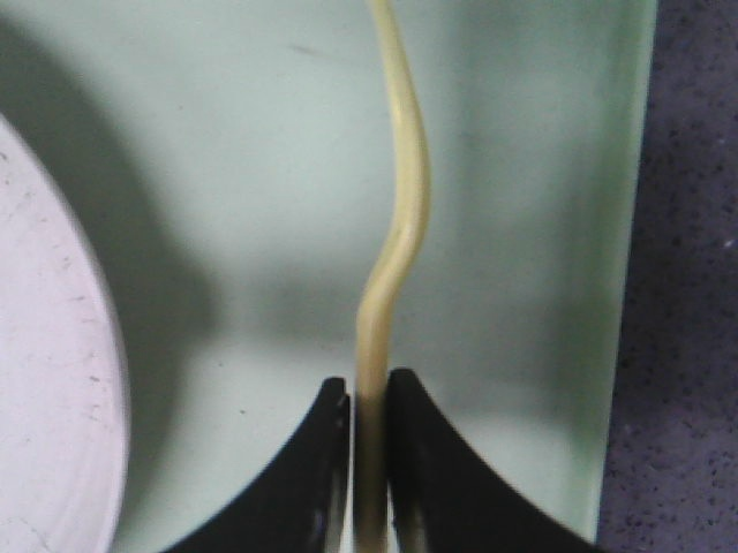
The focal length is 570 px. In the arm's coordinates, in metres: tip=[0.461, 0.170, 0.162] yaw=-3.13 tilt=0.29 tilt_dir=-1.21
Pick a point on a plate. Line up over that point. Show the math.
Plate: at (62, 368)
Going straight down, the gripper lands at: (393, 365)
Offset right in the image ≈ -0.088 m
Offset up in the image ≈ 0.004 m
Image right, in the arm's axes = (cos(yaw), sin(yaw)) = (cos(-3.13), sin(-3.13)) = (-1.000, -0.012)
Image up, in the arm's axes = (-sin(yaw), cos(yaw)) = (0.012, -1.000)
Move = offset right × image right + offset up × image up = -0.088 × (-1.000, -0.012) + 0.004 × (0.012, -1.000) = (0.088, -0.003) m
Goal = tip + move = (0.461, 0.170) + (0.088, -0.003) = (0.549, 0.167) m
Length of the move = √(0.088² + (-0.003)²) = 0.088 m
Lined up to begin with (within 0.02 m)? 0.088 ≥ 0.02, so no
